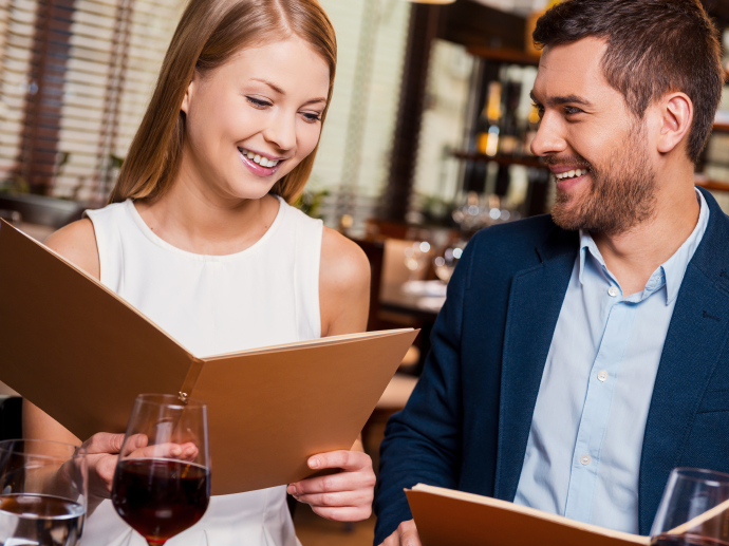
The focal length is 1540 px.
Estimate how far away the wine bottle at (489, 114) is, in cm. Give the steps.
Edge pixels: (493, 80), (485, 154)
Physical span: about 32.2 cm
Apparent span = sqrt((493 - 485)^2 + (154 - 80)^2) = 74 px
Distance from the camera = focal length * physical span / apparent span = 1540 * 32.2 / 74 = 670.1 cm
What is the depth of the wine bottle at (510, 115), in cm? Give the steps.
Edge pixels: (510, 80), (510, 153)
Physical span: about 31.6 cm
Apparent span = 153 - 80 = 73 px
Distance from the camera = focal length * physical span / apparent span = 1540 * 31.6 / 73 = 666.6 cm
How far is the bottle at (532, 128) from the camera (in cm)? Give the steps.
Edge pixels: (536, 106), (526, 153)
Physical span: about 20.7 cm
Apparent span = sqrt((536 - 526)^2 + (153 - 106)^2) = 48 px
Distance from the camera = focal length * physical span / apparent span = 1540 * 20.7 / 48 = 664.1 cm
